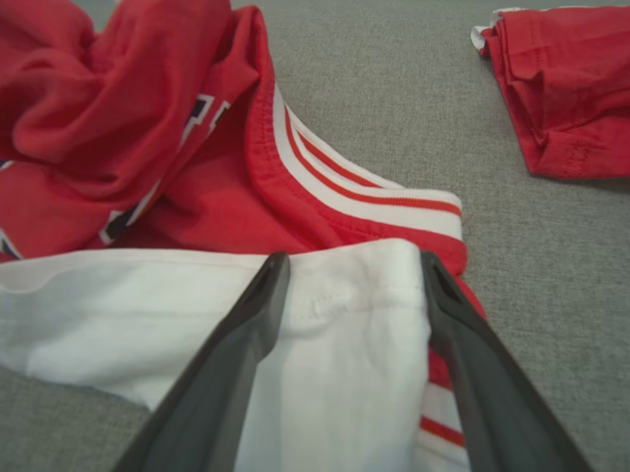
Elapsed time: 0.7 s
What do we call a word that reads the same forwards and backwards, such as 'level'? A word that reads the same in both directions is called a palindrome.
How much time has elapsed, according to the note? 0.7 seconds
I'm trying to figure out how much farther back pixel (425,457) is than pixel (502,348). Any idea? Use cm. 2.1 cm
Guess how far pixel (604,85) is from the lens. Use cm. 11.7 cm
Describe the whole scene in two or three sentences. Two dark gripper fingers are holding a piece of white fabric above a grey surface. Beneath and behind it lies a crumpled red garment with white striped trim, and another red piece of fabric sits folded at the upper right.
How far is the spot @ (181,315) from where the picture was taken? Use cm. 9.8 cm
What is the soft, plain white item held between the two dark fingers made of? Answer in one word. Fabric
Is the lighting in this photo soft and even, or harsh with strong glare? Soft and even
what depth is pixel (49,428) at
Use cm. 11.0 cm
